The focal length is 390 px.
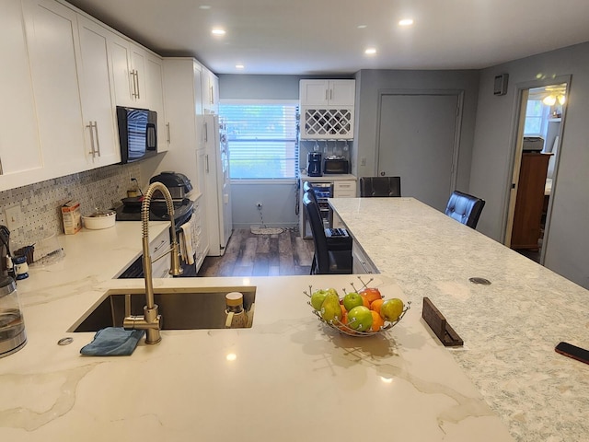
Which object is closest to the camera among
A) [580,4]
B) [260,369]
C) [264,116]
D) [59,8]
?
[260,369]

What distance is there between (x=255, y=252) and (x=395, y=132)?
8.30ft

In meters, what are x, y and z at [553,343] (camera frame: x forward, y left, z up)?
(1.30, -0.87, -0.41)

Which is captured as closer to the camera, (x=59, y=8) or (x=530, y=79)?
(x=59, y=8)

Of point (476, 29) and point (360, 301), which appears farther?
point (476, 29)

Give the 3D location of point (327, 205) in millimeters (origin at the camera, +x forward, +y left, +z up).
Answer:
(5426, -457, 212)

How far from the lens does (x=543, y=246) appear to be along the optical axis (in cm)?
398

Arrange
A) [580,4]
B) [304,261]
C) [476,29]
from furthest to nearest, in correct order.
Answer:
[304,261]
[476,29]
[580,4]

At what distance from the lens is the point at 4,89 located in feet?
5.22

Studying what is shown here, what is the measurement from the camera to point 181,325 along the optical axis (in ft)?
5.63

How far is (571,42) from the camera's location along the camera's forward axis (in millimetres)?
3436

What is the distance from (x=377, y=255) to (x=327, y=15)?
1.67m

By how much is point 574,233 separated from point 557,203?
1.15 feet

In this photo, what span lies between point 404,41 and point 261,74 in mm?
2686

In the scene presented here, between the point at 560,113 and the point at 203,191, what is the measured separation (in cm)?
592

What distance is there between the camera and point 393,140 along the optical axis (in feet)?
17.7

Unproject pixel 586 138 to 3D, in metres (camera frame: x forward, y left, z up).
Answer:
(3.40, -2.56, 0.72)

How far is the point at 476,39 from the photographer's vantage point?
10.9 feet

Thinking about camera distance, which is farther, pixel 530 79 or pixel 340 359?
pixel 530 79

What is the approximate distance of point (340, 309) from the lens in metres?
1.20

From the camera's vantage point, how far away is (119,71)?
282 centimetres

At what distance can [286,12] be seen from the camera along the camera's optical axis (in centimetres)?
257

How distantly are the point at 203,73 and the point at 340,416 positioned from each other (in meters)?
4.25
